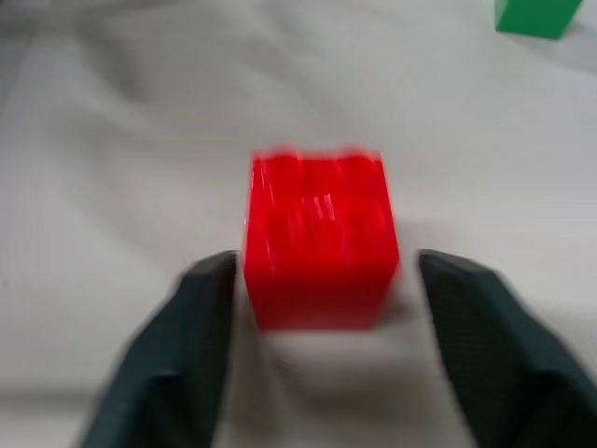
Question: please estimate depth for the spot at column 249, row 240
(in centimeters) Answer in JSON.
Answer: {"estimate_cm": 8.7}

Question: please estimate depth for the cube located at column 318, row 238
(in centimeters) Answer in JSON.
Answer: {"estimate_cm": 8.7}

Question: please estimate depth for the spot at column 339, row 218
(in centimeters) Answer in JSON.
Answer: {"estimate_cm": 9.0}

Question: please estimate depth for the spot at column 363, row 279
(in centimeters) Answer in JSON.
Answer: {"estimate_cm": 8.6}

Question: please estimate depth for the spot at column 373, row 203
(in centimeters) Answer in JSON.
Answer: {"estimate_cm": 9.3}

